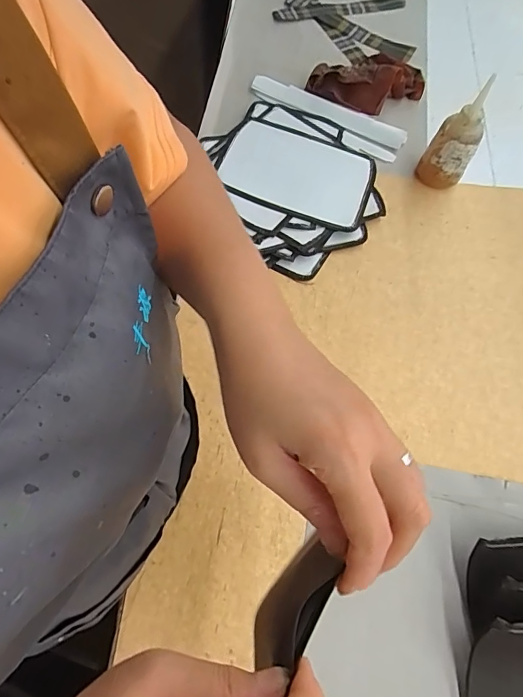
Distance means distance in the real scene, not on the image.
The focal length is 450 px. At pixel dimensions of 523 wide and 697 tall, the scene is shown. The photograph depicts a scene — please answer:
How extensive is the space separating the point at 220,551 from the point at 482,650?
27.0 cm

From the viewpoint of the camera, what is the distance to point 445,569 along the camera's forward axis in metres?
0.49

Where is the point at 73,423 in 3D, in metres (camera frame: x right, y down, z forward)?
(-0.085, 0.034, 0.200)

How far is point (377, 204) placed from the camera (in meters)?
0.65

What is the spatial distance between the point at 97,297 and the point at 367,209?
0.53m

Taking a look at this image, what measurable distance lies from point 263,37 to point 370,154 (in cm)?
32.1

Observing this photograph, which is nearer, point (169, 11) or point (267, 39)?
point (267, 39)

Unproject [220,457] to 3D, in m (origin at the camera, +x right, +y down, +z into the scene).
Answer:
(-0.048, 0.124, 0.518)

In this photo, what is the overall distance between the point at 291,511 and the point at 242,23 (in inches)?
31.94

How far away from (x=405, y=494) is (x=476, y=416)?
16.41 inches

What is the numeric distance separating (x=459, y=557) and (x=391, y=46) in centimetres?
80.2

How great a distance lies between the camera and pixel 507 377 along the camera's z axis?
0.58 meters

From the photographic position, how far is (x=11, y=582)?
187 mm

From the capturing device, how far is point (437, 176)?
0.66m

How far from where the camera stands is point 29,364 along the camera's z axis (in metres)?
0.17

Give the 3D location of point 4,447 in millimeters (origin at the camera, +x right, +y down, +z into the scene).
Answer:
(-102, 39, 174)

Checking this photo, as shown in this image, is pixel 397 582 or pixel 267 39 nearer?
pixel 397 582

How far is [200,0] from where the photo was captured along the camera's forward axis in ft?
3.62

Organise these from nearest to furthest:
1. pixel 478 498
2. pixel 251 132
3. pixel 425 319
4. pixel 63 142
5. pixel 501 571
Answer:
pixel 63 142 → pixel 501 571 → pixel 478 498 → pixel 425 319 → pixel 251 132

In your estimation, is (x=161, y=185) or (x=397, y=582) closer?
(x=161, y=185)

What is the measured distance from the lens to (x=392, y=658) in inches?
18.57

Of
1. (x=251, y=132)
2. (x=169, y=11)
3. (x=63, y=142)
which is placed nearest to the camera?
(x=63, y=142)

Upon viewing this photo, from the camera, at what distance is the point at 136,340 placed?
231 mm
